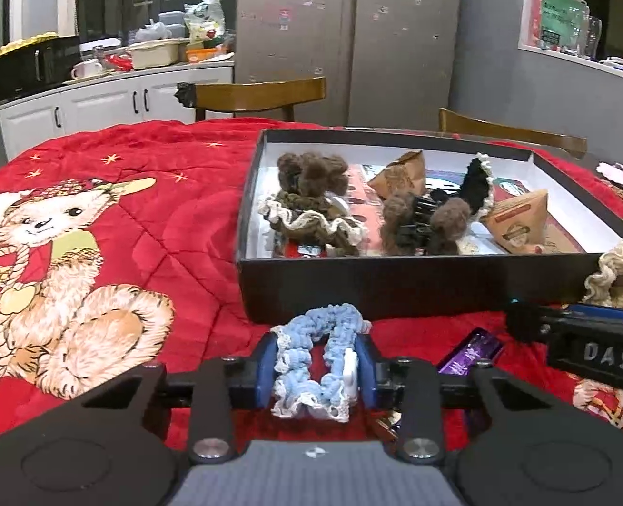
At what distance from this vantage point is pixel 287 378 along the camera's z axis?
0.429 ft

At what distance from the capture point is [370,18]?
117.8 centimetres

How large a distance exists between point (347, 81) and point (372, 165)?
3.728ft

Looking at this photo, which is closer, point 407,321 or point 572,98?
point 407,321

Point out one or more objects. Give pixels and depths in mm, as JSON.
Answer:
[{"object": "black box", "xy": [365, 289], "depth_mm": 175}, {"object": "blue scrunchie", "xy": [318, 365], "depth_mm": 153}, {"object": "red blanket", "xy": [151, 189], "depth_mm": 320}]

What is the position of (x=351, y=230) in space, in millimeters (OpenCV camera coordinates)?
(24, -14, 213)

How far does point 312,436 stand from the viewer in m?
0.13

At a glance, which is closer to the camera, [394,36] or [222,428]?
[222,428]

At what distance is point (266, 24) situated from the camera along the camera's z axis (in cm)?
113.1

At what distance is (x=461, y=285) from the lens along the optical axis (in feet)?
0.59

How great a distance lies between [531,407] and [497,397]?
0.034ft

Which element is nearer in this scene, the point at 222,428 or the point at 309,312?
the point at 222,428

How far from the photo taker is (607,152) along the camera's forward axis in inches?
29.50

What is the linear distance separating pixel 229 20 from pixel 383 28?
896mm

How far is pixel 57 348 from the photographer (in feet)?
0.50

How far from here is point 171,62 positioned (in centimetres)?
153.0

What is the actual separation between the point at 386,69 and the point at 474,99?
409 mm

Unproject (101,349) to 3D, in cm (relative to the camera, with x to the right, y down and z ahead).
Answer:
(-11.0, 5.0, 15.8)
